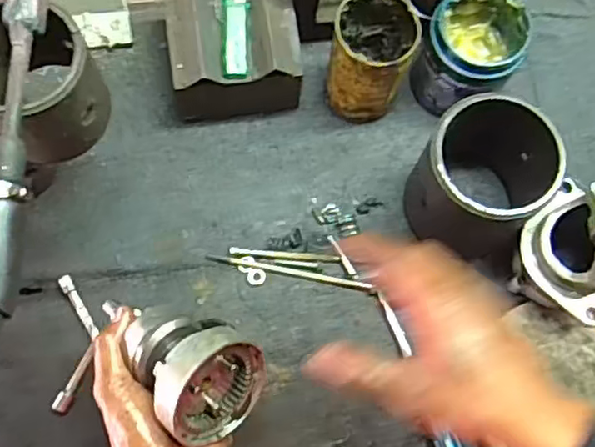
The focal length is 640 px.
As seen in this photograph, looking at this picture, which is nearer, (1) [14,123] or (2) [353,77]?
(1) [14,123]

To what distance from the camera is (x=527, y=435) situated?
0.34 meters

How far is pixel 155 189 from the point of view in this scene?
644mm

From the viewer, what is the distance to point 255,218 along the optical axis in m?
0.64

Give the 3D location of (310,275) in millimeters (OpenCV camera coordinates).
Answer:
(12, 52, 617)

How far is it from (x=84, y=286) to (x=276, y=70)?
273 mm

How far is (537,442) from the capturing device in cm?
33.4

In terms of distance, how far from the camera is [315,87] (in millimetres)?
688

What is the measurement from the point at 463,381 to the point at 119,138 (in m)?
0.45

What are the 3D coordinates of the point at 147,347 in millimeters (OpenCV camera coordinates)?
(-108, 90, 454)

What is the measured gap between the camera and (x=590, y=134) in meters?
0.69

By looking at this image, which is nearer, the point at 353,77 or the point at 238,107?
the point at 353,77

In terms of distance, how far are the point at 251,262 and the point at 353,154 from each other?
155mm

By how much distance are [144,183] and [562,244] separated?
0.41 meters

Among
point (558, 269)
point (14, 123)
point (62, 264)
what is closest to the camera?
point (14, 123)

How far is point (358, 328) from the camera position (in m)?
0.61

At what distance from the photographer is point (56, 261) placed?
0.62 meters

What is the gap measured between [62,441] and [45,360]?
0.254ft

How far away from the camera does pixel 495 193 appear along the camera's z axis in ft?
2.14

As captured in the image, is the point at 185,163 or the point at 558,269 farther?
the point at 185,163

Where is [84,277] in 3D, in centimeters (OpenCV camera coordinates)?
(-20.7, 5.3, 61.4)

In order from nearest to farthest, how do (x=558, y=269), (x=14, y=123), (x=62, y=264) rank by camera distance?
1. (x=14, y=123)
2. (x=558, y=269)
3. (x=62, y=264)

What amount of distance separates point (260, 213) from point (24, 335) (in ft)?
0.84
